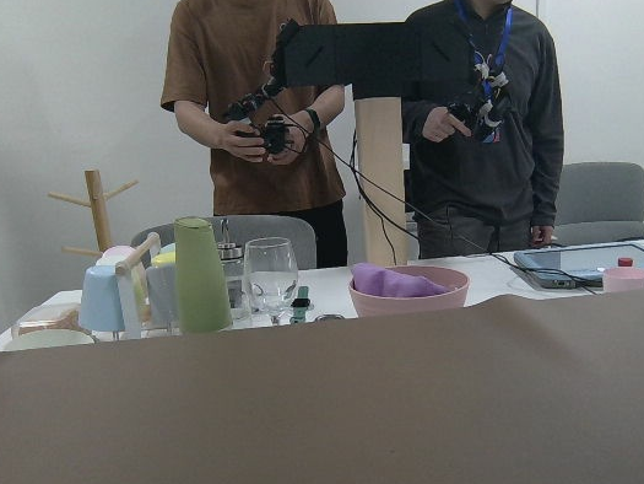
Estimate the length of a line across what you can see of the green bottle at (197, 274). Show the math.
Physical span ≈ 5.9 cm
Edge pixels: (176, 277), (222, 271)
Apparent span = √((222 − 176)² + (277 − 271)²) = 46 px
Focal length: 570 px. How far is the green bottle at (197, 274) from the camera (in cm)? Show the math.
Distance from the camera = focal length × physical span / apparent span = 570 × 5.9 / 46 = 73.1 cm
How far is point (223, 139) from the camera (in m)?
1.546
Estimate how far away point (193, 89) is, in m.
1.564
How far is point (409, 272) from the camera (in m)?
1.013
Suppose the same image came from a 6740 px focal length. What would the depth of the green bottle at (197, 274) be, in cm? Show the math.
Distance from the camera = focal length × physical span / apparent span = 6740 × 5.9 / 46 = 864.5 cm
